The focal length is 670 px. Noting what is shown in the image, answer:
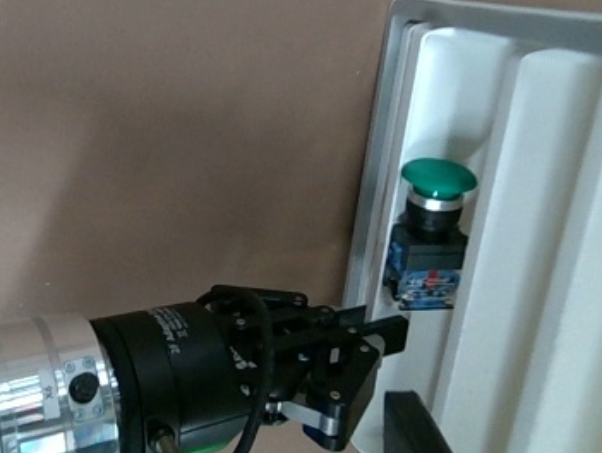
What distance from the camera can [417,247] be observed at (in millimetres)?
348

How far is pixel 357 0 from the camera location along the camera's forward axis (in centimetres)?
40.8

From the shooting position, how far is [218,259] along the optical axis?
0.462 metres

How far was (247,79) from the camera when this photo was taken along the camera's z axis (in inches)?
16.34

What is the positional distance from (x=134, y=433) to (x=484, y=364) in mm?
170

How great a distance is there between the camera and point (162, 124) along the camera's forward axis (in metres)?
0.416

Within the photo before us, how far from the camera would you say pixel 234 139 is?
0.429 metres

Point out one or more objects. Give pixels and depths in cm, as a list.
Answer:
- pulled-out drawer [573, 196]: 25.1 cm
- green button [431, 235]: 34.9 cm

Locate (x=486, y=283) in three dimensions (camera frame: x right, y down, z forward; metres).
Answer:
(0.084, 0.026, 0.319)

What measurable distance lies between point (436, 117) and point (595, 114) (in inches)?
4.60

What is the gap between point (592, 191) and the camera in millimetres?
240

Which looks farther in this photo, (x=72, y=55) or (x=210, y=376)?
(x=72, y=55)

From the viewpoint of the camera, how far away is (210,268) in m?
0.463

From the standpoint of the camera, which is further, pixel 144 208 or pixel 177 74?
pixel 144 208

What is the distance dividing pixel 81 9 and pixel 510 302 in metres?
0.285

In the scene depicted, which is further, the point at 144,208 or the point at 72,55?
the point at 144,208

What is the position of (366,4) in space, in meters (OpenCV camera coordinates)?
(0.040, -0.139, 0.410)
